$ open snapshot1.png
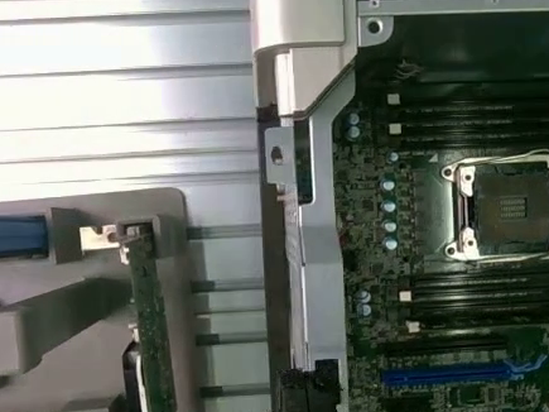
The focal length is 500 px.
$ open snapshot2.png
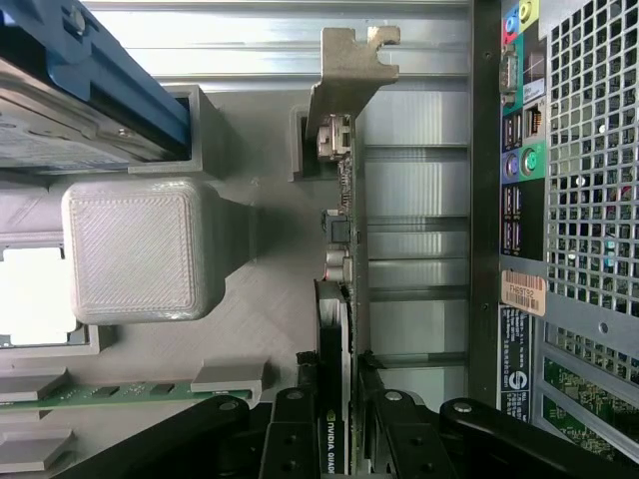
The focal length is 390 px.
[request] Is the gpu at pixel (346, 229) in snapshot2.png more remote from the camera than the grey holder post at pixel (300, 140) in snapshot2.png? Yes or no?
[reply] no
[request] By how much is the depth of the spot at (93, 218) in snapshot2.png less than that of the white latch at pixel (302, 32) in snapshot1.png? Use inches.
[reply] 5.0
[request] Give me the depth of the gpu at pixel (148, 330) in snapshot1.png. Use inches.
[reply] 11.7
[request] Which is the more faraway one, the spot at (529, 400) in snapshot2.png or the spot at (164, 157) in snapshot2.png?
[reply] spot at (529, 400) in snapshot2.png
